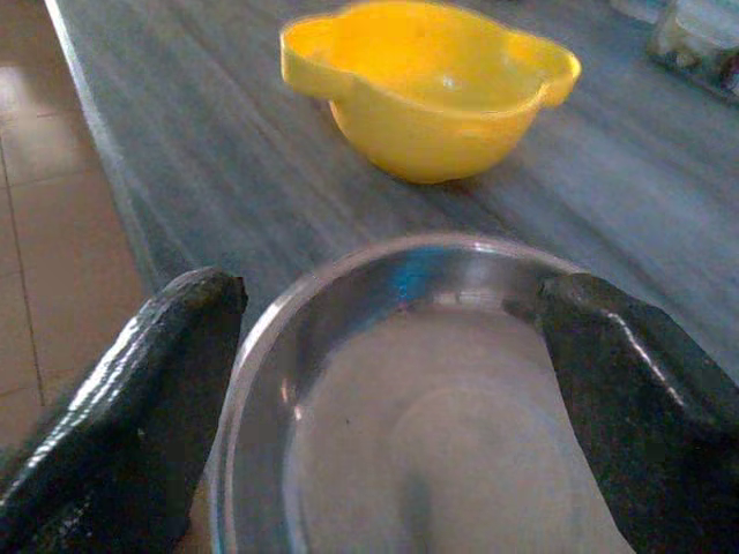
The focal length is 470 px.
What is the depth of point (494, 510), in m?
0.128
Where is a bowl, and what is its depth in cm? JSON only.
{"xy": [434, 89], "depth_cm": 27.3}
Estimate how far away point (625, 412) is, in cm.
6.9
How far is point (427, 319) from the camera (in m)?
0.166
